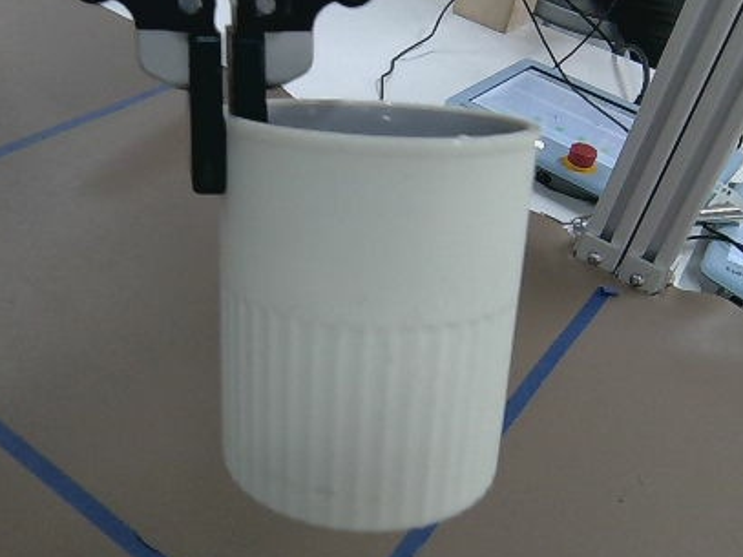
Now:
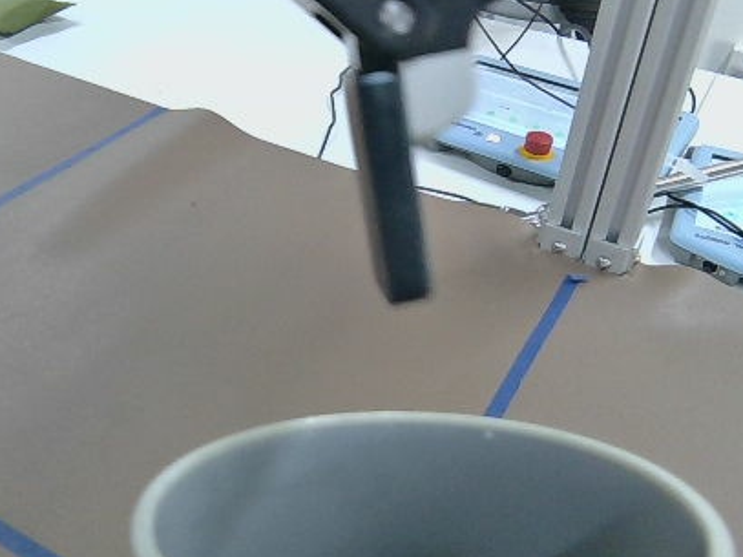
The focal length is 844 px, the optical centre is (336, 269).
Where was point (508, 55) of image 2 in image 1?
[562, 65]
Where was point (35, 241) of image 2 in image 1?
[81, 176]
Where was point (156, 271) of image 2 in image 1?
[195, 222]
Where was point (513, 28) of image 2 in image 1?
[569, 39]
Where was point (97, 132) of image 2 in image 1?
[152, 79]
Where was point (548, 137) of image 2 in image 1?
[592, 151]
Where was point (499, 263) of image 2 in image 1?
[533, 266]
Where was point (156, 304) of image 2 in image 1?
[192, 254]
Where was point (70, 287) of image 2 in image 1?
[110, 225]
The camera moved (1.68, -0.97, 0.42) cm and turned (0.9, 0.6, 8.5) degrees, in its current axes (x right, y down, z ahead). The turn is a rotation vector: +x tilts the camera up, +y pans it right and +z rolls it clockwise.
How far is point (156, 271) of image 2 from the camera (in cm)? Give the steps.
Match in image 1: (195, 222)
Lens distortion: small
With the camera's turn undone = (195, 222) rotated by (-0.9, -0.6, -8.5) degrees = (182, 257)
Disparity in x = 182 - 156 = 26 px
Pixels from centre = 182 - 336 = -154 px
Depth = (focal length · move right - pixels from centre · move ahead) / disparity = (844 · 1.68 - (-154) · 0.42) / 26 = (1417.92 - (-64.68)) / 26 = 1482.6 / 26 = 57.0 cm
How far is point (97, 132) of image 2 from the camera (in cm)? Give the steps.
Match in image 1: (152, 79)
Lens distortion: small
With the camera's turn undone = (152, 79) rotated by (-0.9, -0.6, -8.5) degrees = (118, 122)
Disparity in x = 118 - 97 = 21 px
Pixels from centre = 118 - 336 = -218 px
Depth = (focal length · move right - pixels from centre · move ahead) / disparity = (844 · 1.68 - (-218) · 0.42) / 21 = (1417.92 - (-91.56)) / 21 = 1509.48 / 21 = 71.9 cm
